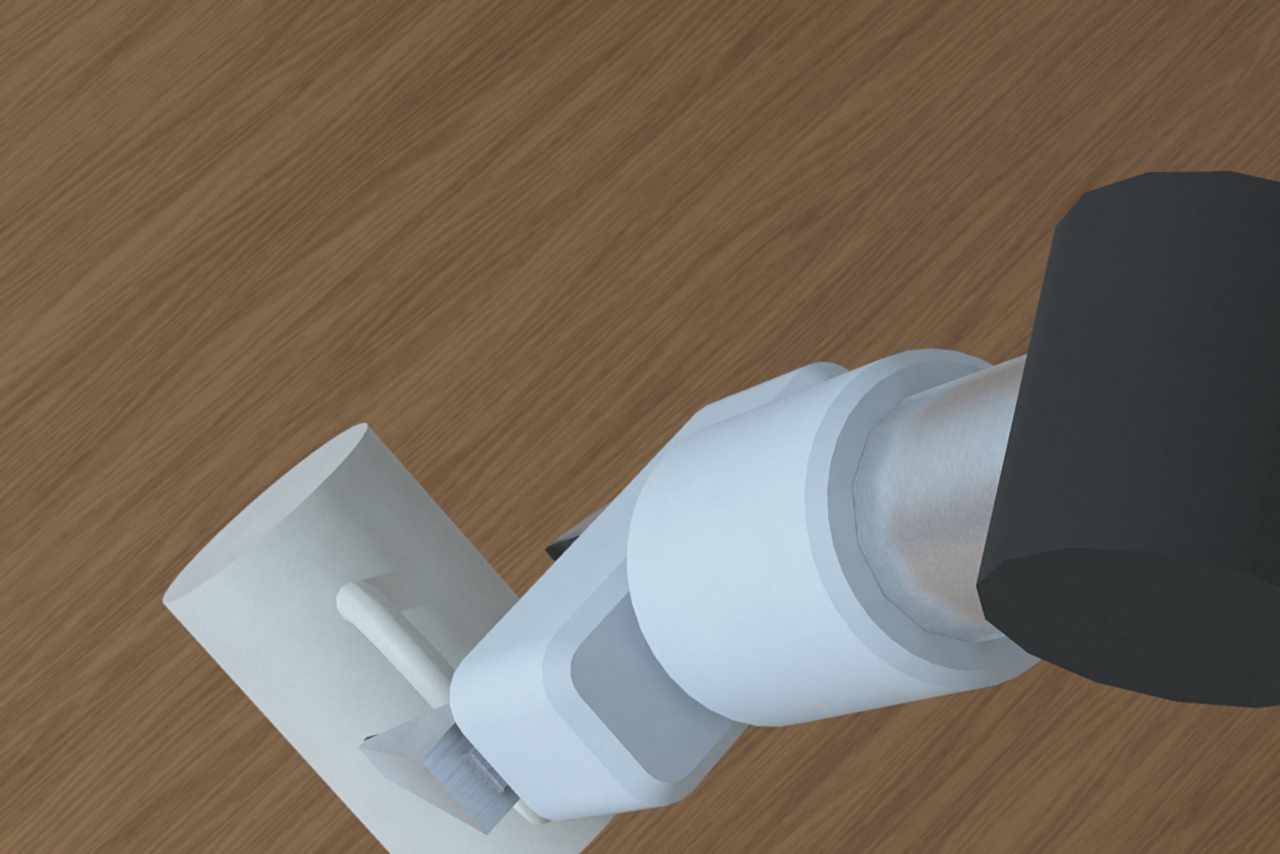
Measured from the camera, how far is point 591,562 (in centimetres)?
60.5

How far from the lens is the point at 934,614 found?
517mm

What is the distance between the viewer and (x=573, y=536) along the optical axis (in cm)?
72.1

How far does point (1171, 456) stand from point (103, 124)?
1500mm

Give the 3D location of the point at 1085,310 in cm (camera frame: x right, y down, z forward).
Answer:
(7.2, -1.9, 46.2)

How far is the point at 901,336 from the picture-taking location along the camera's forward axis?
1.796 metres

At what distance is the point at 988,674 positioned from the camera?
0.530 meters

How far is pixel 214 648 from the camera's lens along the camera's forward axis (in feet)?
2.382

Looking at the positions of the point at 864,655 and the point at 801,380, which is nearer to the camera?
the point at 864,655

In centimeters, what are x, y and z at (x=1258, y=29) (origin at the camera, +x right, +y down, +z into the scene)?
(40.7, -26.1, 188.5)

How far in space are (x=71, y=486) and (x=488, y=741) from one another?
1196 mm

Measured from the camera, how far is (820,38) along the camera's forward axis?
74.19 inches

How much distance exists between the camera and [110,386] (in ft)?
5.857

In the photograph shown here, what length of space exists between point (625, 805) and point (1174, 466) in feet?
0.605

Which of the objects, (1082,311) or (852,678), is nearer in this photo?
(1082,311)

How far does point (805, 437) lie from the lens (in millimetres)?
527

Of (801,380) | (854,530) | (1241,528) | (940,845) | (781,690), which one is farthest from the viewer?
(940,845)

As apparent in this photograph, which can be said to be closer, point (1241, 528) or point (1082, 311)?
point (1241, 528)

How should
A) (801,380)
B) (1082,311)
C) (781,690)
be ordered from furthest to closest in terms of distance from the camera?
(801,380) → (781,690) → (1082,311)

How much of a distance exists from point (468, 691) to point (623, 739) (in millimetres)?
44

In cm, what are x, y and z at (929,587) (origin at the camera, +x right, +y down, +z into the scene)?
(5.1, 2.9, 50.9)

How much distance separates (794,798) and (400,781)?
40.03 inches

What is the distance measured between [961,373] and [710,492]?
2.13 inches
